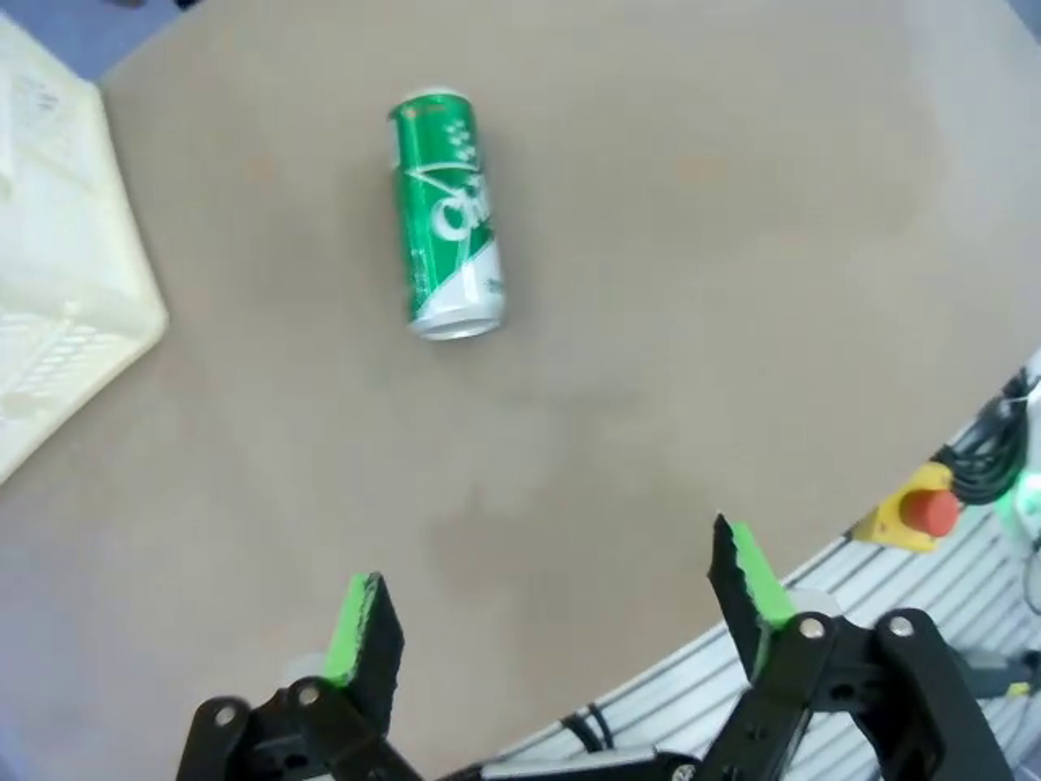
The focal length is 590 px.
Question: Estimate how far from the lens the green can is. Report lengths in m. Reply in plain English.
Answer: Somewhere near 0.288 m.

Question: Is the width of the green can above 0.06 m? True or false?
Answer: False.

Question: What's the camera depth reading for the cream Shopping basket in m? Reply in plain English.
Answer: Somewhere near 0.240 m.

